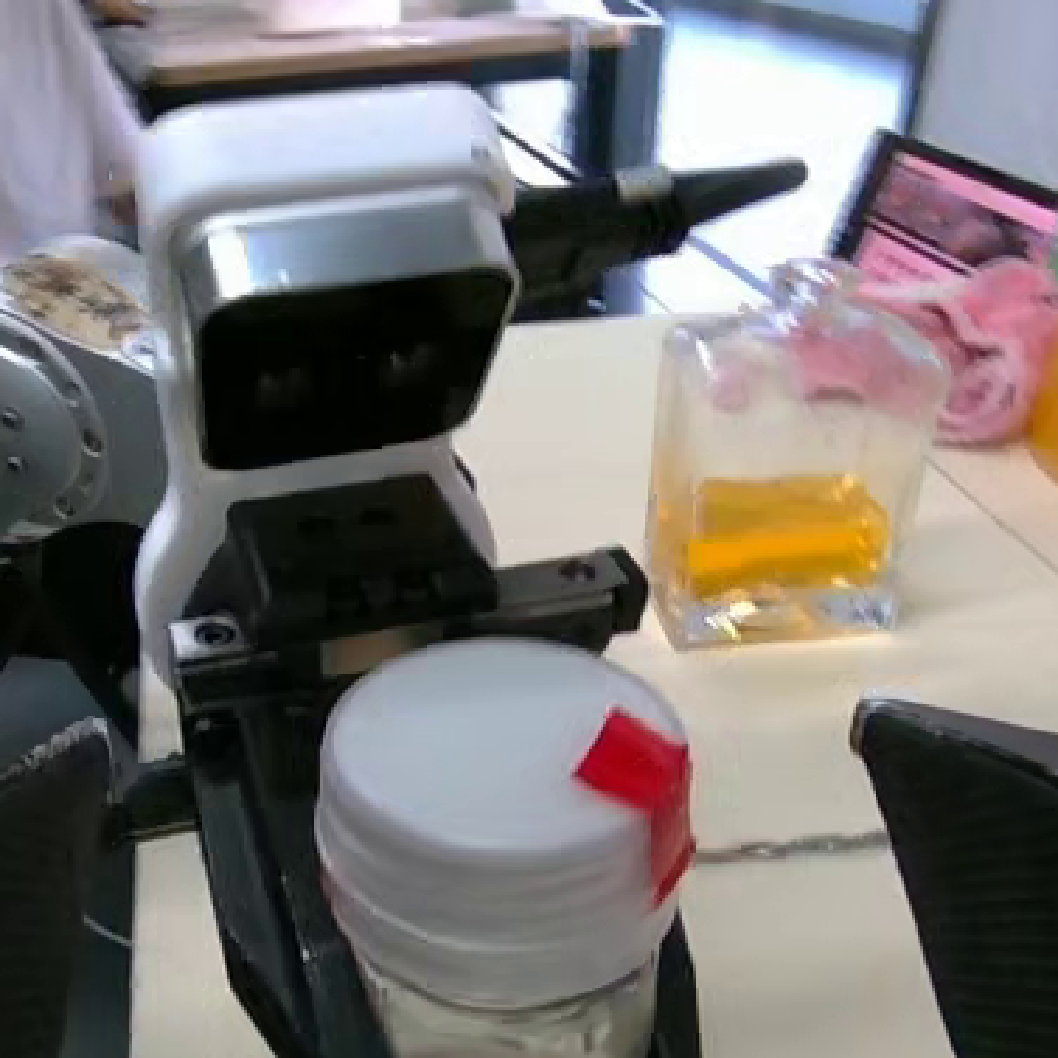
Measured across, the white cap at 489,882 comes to 3.1 centimetres.
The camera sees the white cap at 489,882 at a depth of 9.5 centimetres.
